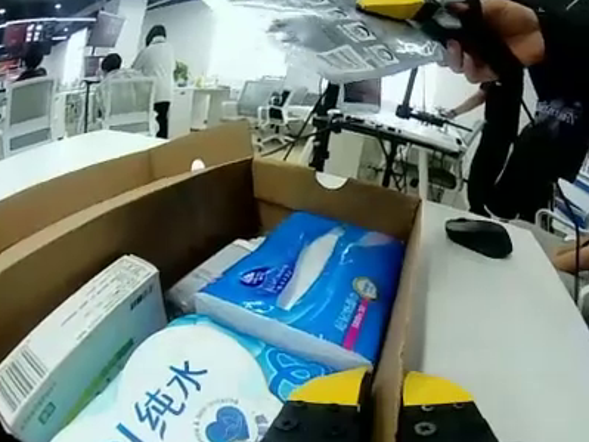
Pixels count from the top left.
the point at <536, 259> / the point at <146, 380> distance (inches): 18.7
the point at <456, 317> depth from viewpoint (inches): 9.1
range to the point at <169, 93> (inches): 112.3
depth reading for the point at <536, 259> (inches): 13.7
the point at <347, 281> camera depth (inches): 6.8
